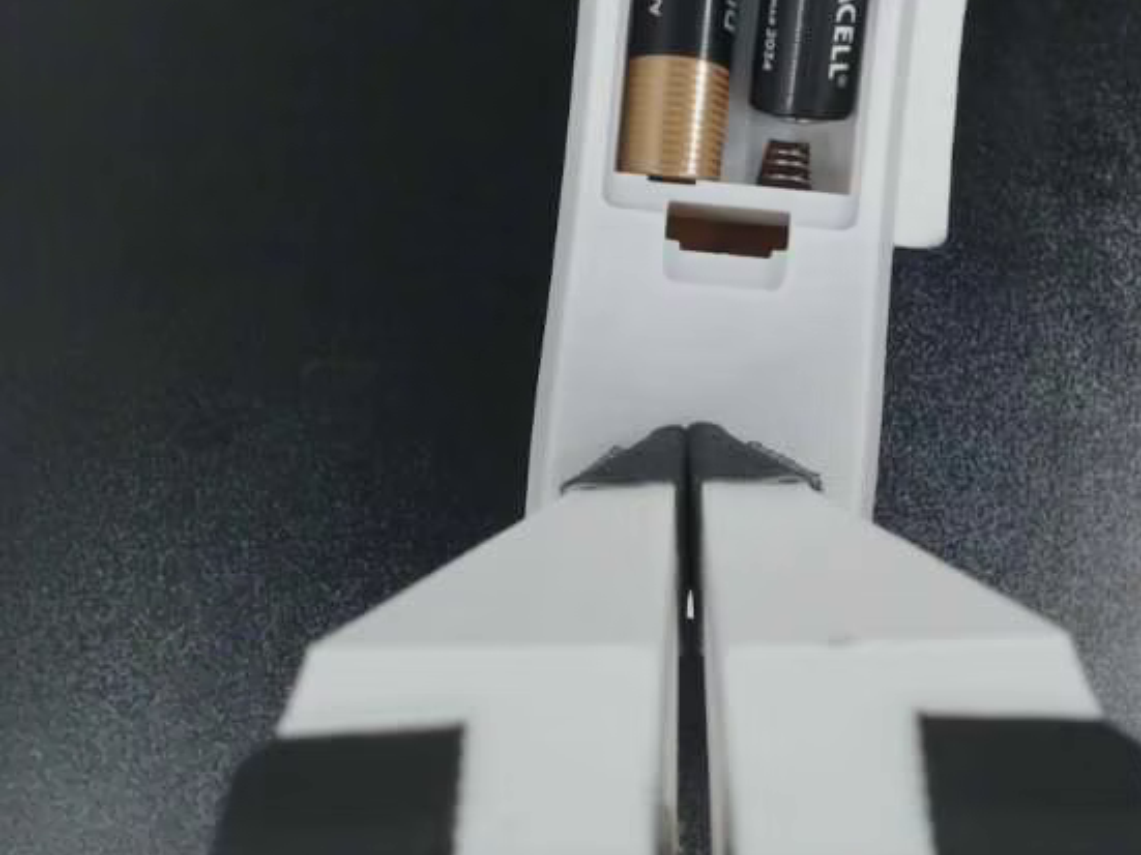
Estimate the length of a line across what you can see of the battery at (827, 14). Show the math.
Real span ≈ 1.3 cm
Opposite edges: (761, 8), (866, 19)
Span in pixels = √((866 − 761)² + (19 − 8)²) = 106 px
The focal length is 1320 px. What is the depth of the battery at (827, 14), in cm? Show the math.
Depth = focal length × real span / span in pixels = 1320 × 1.3 / 106 = 16.2 cm
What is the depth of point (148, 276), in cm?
18.8
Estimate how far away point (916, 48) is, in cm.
18.4
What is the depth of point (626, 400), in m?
0.162
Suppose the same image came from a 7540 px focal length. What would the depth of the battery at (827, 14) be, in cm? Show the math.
Depth = focal length × real span / span in pixels = 7540 × 1.3 / 106 = 92.5 cm
